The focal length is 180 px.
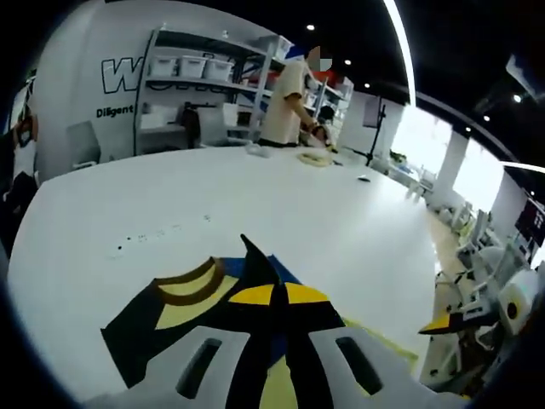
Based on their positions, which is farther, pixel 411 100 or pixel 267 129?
pixel 411 100

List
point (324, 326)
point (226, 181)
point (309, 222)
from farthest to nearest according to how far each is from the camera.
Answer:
point (226, 181), point (309, 222), point (324, 326)

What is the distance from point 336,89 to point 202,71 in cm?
377.1

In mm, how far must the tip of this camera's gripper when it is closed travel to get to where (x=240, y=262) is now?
216

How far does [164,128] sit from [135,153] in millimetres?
719

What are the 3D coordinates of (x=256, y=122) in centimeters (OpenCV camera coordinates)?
(-28.7, -115.8, 236.3)

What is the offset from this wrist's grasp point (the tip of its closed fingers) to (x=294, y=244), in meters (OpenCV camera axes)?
(0.042, 0.041, 0.284)

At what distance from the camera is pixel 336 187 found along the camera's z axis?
0.828m

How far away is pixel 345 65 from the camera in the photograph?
363.3 cm

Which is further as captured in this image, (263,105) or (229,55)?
(263,105)

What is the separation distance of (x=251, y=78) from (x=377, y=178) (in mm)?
2148

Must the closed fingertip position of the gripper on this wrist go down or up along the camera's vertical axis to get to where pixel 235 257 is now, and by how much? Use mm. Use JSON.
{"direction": "down", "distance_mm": 52}

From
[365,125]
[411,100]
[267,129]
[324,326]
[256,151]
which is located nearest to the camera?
[324,326]

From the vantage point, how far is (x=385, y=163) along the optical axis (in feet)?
8.451

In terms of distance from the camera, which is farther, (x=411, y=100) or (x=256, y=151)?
(x=411, y=100)

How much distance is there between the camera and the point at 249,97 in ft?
8.653

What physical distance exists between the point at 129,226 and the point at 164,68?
71.45 inches

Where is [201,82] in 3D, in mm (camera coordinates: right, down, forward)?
(-802, -1294, 1476)

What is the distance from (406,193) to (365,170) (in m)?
0.415

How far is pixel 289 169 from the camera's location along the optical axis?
0.880 m

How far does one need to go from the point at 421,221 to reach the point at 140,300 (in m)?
1.136

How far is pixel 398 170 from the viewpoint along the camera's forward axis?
96.29 inches

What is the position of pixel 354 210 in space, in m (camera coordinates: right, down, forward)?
(0.296, 0.024, 0.646)

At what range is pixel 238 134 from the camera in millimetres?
2358

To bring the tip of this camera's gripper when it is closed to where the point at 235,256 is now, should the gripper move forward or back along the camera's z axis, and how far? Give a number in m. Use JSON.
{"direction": "forward", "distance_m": 0.212}

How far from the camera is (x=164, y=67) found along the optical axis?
1.146m

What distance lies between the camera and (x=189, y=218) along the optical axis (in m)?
0.397
